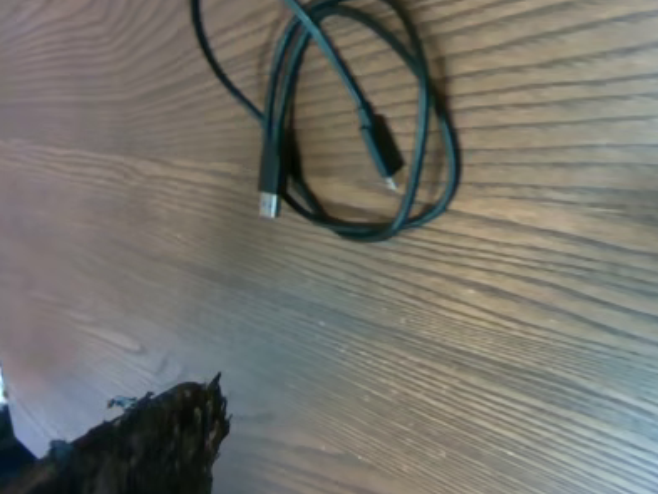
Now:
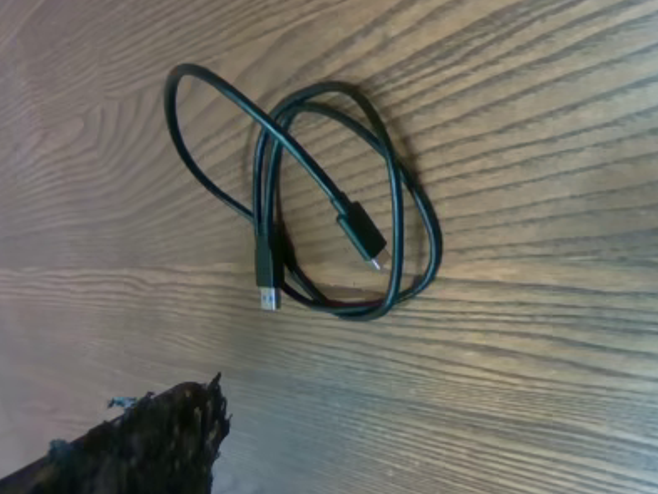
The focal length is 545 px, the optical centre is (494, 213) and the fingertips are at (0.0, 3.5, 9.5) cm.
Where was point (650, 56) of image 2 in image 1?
out of view
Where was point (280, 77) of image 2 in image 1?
out of view
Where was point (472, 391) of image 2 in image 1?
[465, 328]
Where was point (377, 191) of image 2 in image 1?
[400, 111]
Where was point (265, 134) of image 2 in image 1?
[290, 33]
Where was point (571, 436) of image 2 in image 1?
[560, 387]
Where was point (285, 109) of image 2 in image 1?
[314, 9]
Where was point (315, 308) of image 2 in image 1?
[315, 223]
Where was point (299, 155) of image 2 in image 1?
[334, 58]
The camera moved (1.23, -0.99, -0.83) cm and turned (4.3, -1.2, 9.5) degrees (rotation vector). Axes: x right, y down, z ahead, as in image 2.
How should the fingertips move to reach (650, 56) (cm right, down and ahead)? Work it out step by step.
Same point in image 1: out of view, so can't triangulate
Estimated depth ~ 17.6 cm
Right of the camera = (x - centre x) * depth / focal length = (650 - 494) * 17.6 / 545 = 5.0 cm
Down from the camera = (y - centre y) * depth / focal length = (56 - 213) * 17.6 / 545 = -5.1 cm
From the fingertips = (right, down, depth) - fingertips = (5.0, -5.1, 17.6) - (0.0, 3.5, 9.5) = (5.0, -8.6, 8.1) cm
Would the fingertips close on that exact spot? no
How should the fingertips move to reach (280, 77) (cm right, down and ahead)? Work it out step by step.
Same point in image 1: out of view, so can't triangulate
Estimated depth ~ 27.8 cm
Right of the camera = (x - centre x) * depth / focal length = (280 - 494) * 27.8 / 545 = -10.9 cm
Down from the camera = (y - centre y) * depth / focal length = (77 - 213) * 27.8 / 545 = -6.9 cm
From the fingertips = (right, down, depth) - fingertips = (-10.9, -6.9, 27.8) - (0.0, 3.5, 9.5) = (-10.9, -10.4, 18.3) cm
Would the fingertips close on that exact spot? no
